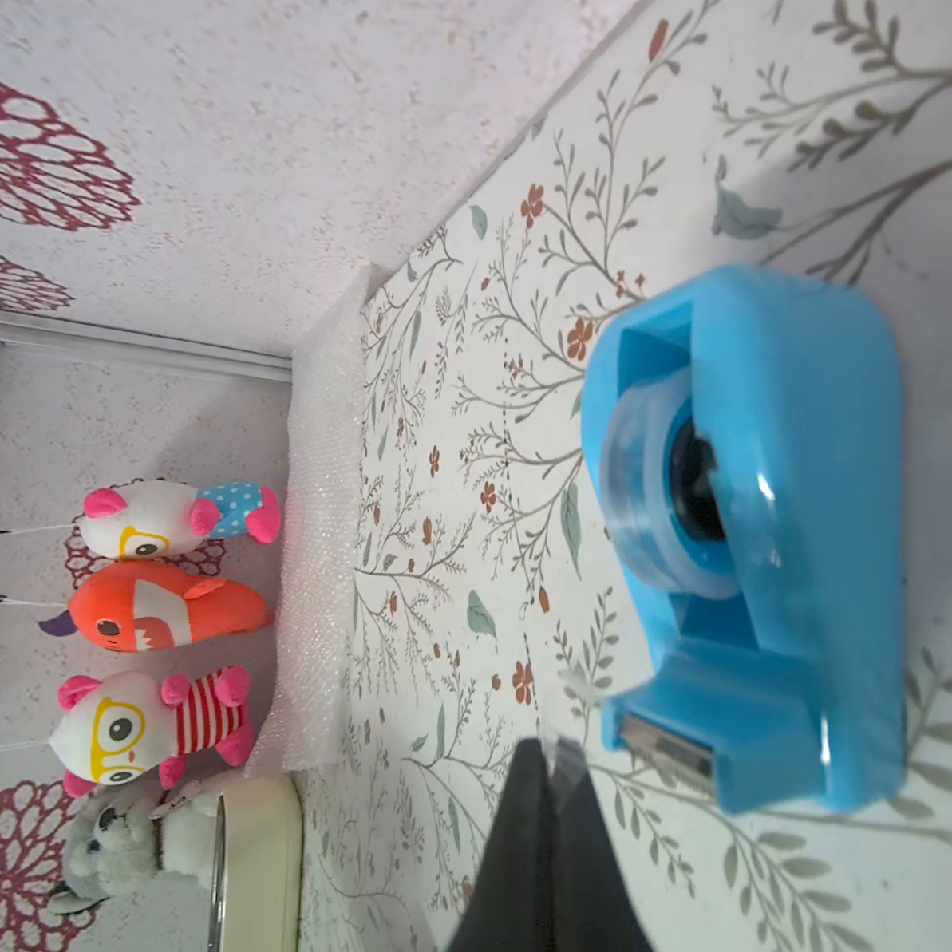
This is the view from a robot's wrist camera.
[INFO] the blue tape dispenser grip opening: 6 cm.
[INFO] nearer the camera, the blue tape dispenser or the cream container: The blue tape dispenser.
